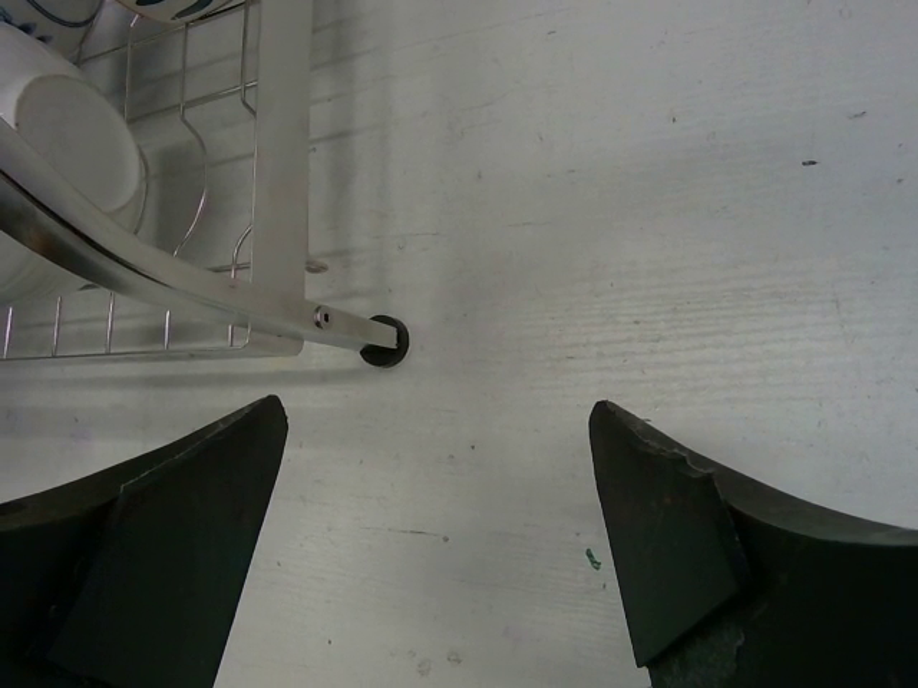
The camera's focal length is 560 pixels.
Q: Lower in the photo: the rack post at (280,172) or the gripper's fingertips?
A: the gripper's fingertips
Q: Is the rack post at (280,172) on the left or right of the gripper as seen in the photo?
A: left
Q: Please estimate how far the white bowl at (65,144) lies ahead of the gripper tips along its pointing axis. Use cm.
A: 11.5
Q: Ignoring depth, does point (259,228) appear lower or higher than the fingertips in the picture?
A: higher
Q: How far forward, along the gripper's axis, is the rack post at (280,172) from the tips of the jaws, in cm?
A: 10.0
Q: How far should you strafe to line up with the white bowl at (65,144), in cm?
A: 14.6 left
